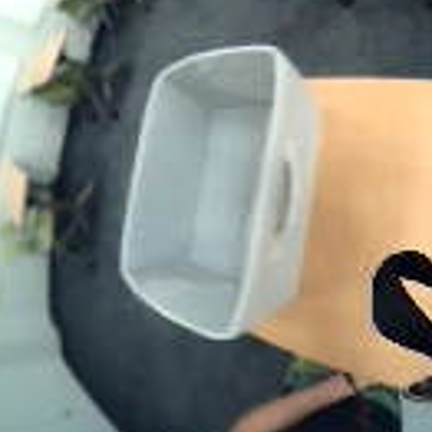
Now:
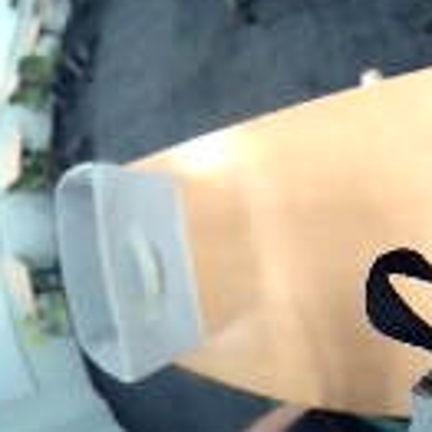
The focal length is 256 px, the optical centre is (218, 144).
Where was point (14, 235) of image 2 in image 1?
[18, 141]
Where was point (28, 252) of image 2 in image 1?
[29, 161]
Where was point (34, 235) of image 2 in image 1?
[39, 147]
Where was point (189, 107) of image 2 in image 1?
hidden
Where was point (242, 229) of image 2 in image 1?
[395, 178]
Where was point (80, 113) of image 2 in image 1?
[127, 39]
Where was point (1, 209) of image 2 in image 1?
[15, 110]
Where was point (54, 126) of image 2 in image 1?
[94, 44]
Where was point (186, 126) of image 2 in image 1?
hidden
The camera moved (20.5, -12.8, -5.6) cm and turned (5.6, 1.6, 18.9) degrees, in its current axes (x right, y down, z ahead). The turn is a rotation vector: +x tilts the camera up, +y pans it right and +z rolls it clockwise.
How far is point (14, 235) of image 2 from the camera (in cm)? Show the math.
Same point in image 1: (18, 141)
Lens distortion: too large to triangulate
Estimated depth ≈ 196.9 cm
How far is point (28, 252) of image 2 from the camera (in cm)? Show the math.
Same point in image 1: (29, 161)
Lens distortion: too large to triangulate
Estimated depth ≈ 201.9 cm
